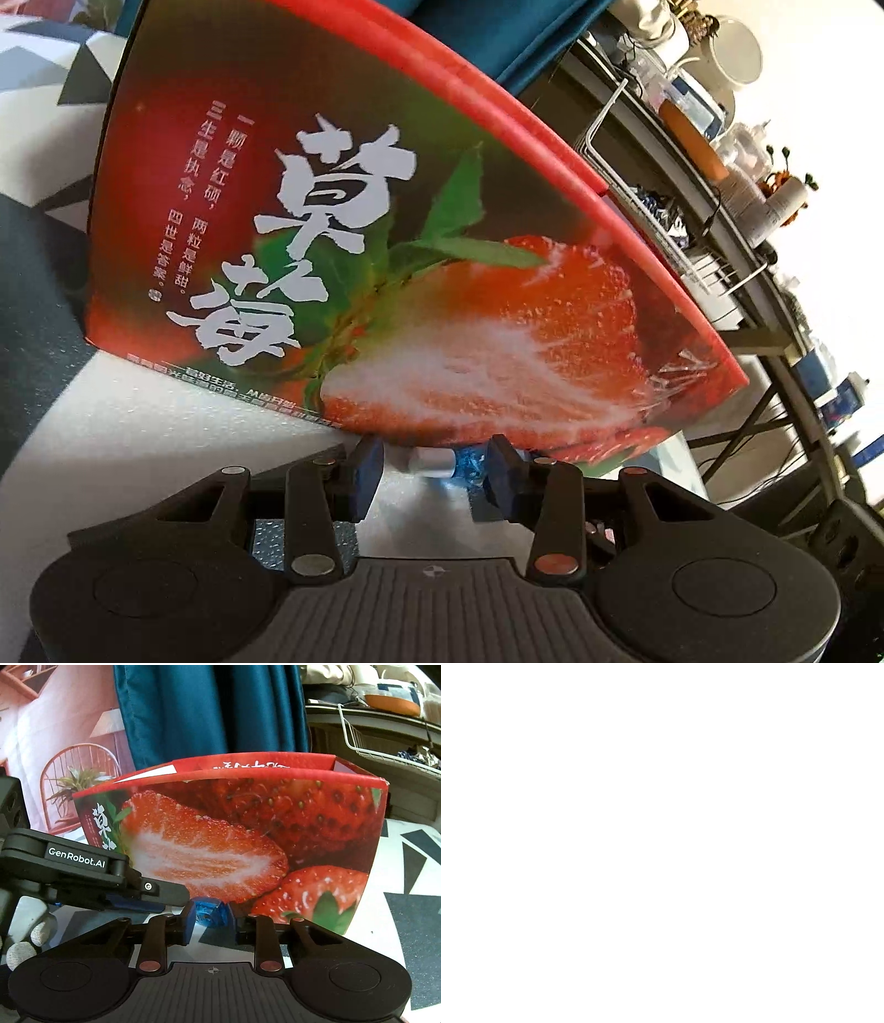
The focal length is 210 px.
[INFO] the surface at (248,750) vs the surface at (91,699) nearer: the surface at (248,750)
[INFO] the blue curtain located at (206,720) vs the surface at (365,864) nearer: the surface at (365,864)
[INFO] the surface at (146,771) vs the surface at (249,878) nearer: the surface at (249,878)
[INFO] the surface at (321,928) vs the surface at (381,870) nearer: the surface at (321,928)
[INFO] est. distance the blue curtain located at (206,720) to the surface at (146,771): 184 mm
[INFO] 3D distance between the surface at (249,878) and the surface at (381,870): 199 mm
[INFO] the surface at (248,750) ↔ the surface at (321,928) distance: 424 mm
